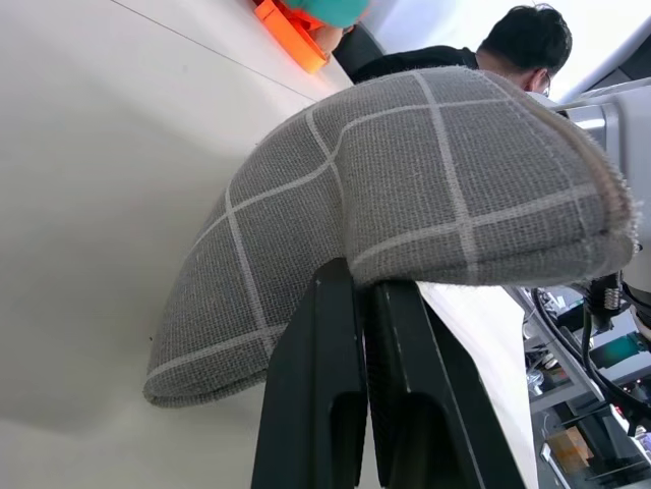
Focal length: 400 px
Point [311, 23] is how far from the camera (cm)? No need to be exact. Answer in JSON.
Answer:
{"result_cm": 55}
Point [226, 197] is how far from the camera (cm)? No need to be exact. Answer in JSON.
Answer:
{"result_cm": 12}
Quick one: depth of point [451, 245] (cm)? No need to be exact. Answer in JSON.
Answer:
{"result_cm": 8}
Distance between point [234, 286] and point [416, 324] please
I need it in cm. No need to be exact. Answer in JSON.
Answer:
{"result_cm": 5}
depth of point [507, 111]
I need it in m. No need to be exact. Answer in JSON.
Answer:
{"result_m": 0.10}
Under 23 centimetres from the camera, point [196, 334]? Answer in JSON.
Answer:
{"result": true}
